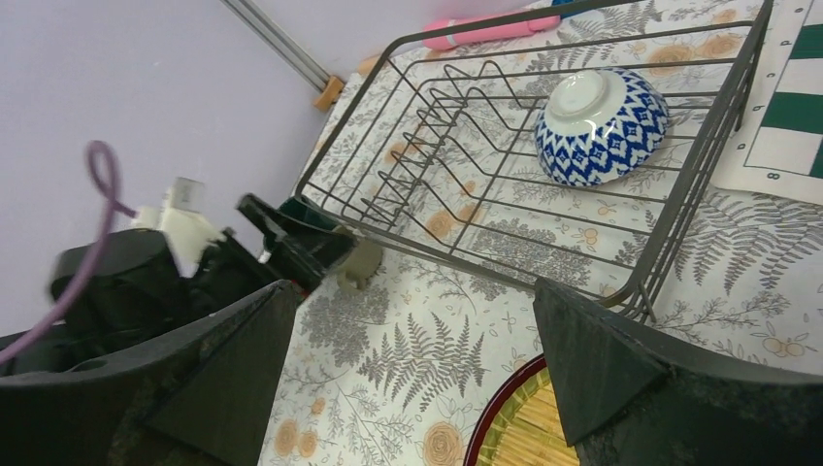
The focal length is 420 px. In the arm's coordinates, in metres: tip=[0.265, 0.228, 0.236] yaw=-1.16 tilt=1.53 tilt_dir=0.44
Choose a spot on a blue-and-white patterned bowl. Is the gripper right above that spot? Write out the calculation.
Blue-and-white patterned bowl: at (601, 126)
Going straight down, the gripper lands at: (609, 417)
Error right in the image ≈ 0.068 m
Error up in the image ≈ 0.201 m
Image right, in the arm's axes = (cos(yaw), sin(yaw)) = (cos(-1.16), sin(-1.16)) = (0.399, -0.917)
Image up, in the arm's axes = (-sin(yaw), cos(yaw)) = (0.917, 0.399)
Move = error right · image right + error up · image up = 0.068 · (0.399, -0.917) + 0.201 · (0.917, 0.399) = (0.211, 0.018) m
Goal = tip + move = (0.265, 0.228) + (0.211, 0.018) = (0.476, 0.246) m
Distance to move = √(0.211² + 0.018²) = 0.212 m
Lined up (within 0.02 m)? 0.212 ≥ 0.02, so no
